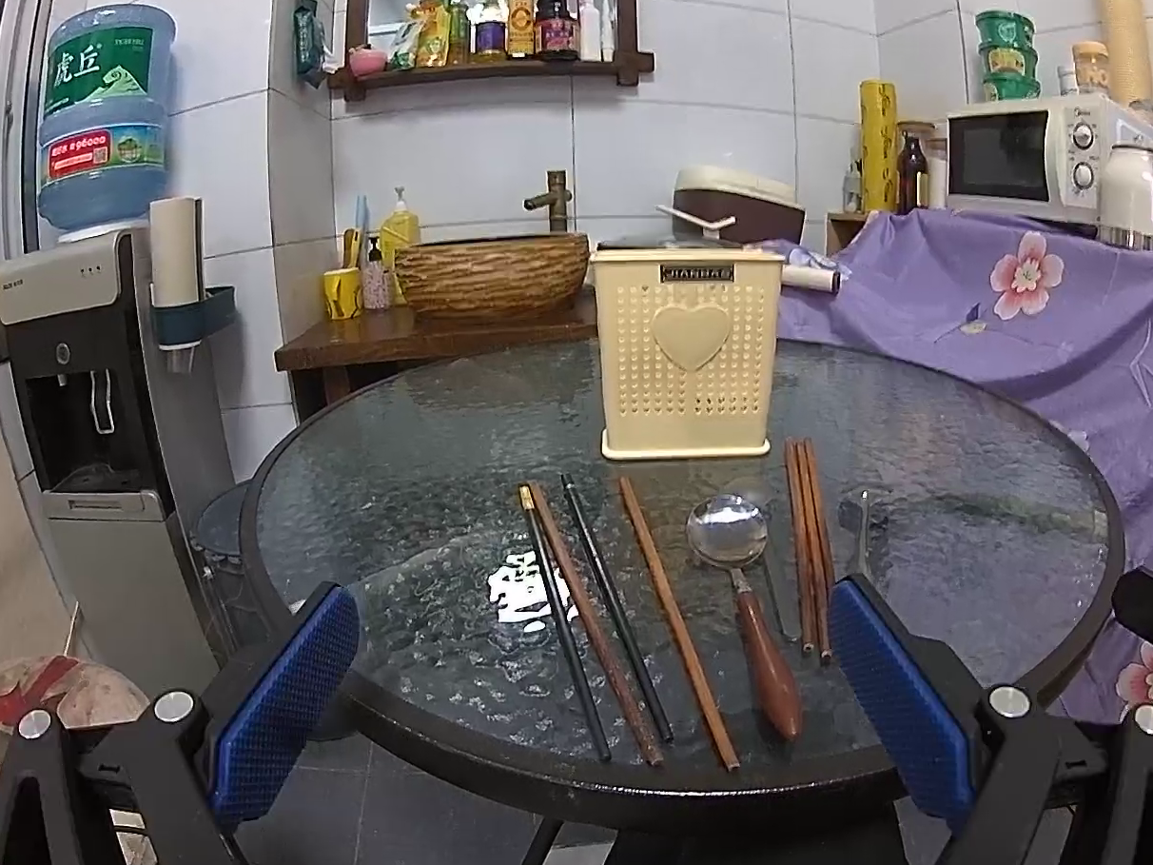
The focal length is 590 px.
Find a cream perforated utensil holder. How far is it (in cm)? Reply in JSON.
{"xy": [682, 321], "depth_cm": 41.4}
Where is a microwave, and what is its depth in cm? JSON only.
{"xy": [1021, 157], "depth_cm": 83.3}
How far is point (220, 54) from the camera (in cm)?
76.5
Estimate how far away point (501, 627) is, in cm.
26.9
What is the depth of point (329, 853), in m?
0.681
